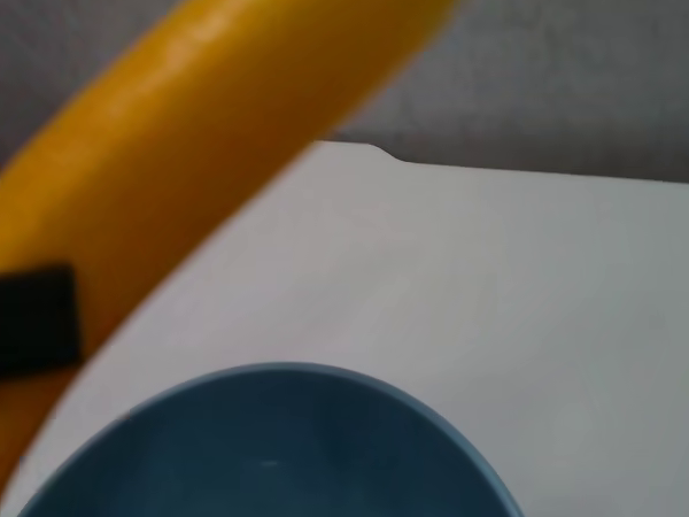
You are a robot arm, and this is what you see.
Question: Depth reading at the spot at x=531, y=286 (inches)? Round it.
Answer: Approximately 17 in.

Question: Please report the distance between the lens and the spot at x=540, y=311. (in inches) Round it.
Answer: Approximately 16 in.

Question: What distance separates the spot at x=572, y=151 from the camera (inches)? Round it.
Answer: Approximately 21 in.

